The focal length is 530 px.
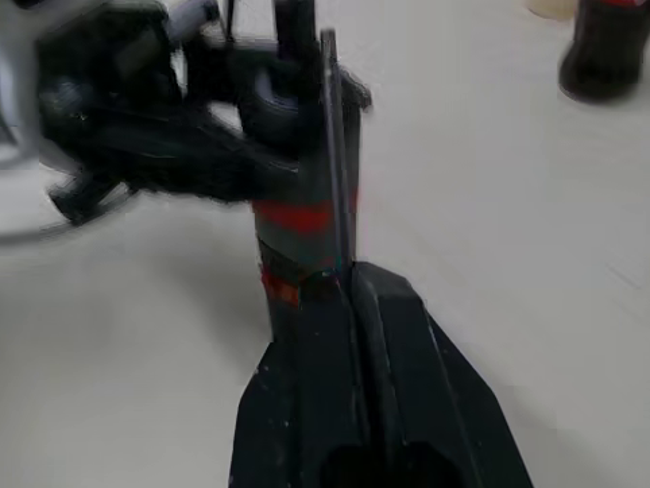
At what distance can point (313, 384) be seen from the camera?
6.4cm

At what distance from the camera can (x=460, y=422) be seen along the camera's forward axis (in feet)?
0.20

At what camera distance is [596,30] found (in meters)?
0.39

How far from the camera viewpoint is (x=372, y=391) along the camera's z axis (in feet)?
0.22

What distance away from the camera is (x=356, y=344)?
0.07 meters

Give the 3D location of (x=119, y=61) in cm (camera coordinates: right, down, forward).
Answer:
(-7.0, -6.2, 17.5)

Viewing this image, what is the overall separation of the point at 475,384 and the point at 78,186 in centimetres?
17.5

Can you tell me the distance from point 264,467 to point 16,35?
7.05 inches

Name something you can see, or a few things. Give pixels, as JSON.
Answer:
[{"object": "screwdriver", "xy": [336, 140]}]

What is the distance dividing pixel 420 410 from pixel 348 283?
0.094 ft

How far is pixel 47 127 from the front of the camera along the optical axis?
0.19 metres

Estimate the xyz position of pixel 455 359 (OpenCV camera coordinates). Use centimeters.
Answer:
(1.7, 1.5, 7.2)

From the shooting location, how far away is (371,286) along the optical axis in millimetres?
81

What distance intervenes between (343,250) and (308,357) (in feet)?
0.14

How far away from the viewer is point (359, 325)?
78 millimetres
